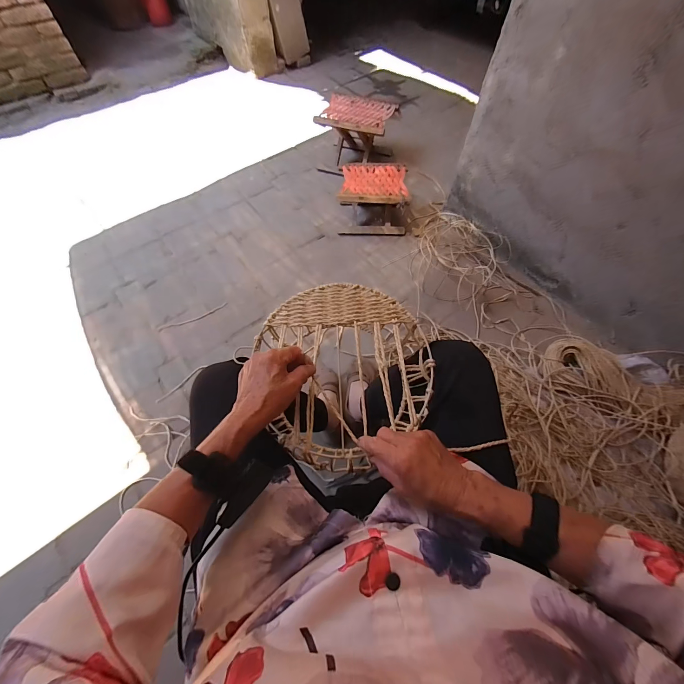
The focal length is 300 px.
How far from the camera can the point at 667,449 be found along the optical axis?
821 mm

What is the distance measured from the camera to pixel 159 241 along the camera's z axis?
1250 millimetres

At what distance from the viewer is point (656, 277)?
89.3 cm

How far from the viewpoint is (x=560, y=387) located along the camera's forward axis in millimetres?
942

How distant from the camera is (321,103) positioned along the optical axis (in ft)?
6.388

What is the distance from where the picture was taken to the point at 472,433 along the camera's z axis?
414 mm

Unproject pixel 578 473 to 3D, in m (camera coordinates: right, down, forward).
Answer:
(0.659, 0.367, 0.841)

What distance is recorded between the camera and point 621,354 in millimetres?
1034

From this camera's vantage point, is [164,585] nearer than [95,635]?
No

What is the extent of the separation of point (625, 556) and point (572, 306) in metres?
1.110

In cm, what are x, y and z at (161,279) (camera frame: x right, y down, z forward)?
(-71.0, -24.8, 119.2)

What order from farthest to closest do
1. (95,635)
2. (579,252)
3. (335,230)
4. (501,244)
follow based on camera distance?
(335,230) → (501,244) → (579,252) → (95,635)

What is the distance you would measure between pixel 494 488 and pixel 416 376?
239mm

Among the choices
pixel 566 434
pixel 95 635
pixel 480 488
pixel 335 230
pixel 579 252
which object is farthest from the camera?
pixel 335 230

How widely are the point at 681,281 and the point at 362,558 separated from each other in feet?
3.841

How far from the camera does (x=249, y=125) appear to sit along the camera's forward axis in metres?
1.791

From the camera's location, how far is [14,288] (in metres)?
1.318

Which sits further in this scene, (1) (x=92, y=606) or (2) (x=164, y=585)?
(2) (x=164, y=585)

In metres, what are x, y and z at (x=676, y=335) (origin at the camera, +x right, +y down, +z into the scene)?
(1.028, -0.021, 0.929)

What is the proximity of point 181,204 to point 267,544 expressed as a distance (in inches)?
59.74

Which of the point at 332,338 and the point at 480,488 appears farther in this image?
the point at 332,338

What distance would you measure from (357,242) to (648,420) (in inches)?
44.36

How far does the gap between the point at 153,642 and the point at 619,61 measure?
1.277 meters
